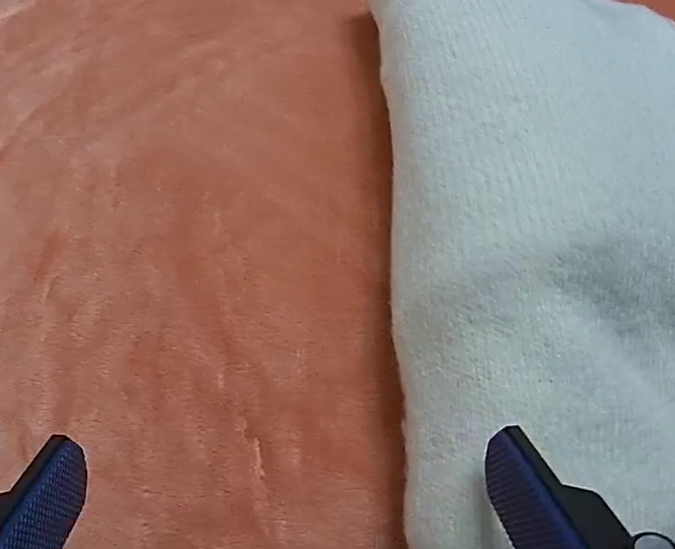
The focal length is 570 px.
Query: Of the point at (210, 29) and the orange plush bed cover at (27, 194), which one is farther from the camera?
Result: point at (210, 29)
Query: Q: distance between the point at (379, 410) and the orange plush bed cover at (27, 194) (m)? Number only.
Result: 0.177
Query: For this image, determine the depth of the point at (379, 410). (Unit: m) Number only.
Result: 0.190
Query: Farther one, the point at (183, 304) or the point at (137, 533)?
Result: point at (183, 304)
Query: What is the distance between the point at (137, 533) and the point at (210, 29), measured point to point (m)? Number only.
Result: 0.258
